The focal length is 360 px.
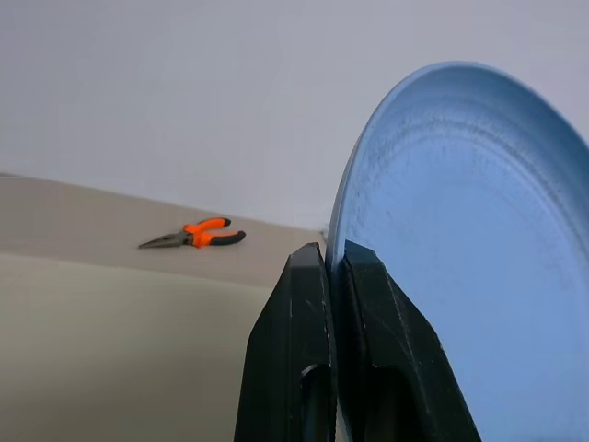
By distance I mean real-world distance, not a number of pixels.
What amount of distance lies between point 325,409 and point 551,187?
193 millimetres

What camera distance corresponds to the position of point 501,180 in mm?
177

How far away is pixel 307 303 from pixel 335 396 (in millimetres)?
17

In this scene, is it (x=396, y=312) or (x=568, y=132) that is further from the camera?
(x=568, y=132)

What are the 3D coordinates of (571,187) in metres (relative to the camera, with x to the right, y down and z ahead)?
(0.150, -0.019, 0.194)

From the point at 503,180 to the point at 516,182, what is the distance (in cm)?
1.1

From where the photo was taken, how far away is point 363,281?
0.07 meters

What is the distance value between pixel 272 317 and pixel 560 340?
0.17 meters

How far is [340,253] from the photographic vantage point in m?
0.09

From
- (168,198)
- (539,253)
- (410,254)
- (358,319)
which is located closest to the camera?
(358,319)

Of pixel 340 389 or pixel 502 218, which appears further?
pixel 502 218

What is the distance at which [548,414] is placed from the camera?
0.492 ft

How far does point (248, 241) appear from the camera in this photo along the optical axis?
1.787 ft

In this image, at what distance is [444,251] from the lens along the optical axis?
143 millimetres

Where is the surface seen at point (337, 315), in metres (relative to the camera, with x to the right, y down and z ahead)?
(0.009, 0.021, 0.080)

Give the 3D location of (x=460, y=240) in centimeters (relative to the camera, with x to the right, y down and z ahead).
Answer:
(6.9, 0.8, 15.0)

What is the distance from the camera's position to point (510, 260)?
166 millimetres

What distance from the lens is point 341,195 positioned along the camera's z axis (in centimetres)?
9.3

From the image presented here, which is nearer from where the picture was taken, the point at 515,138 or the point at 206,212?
the point at 515,138

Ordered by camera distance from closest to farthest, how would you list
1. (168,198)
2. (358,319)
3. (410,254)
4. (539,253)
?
(358,319)
(410,254)
(539,253)
(168,198)

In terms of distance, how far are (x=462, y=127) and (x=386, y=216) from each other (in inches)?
2.75

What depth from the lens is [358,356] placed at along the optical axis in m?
0.07
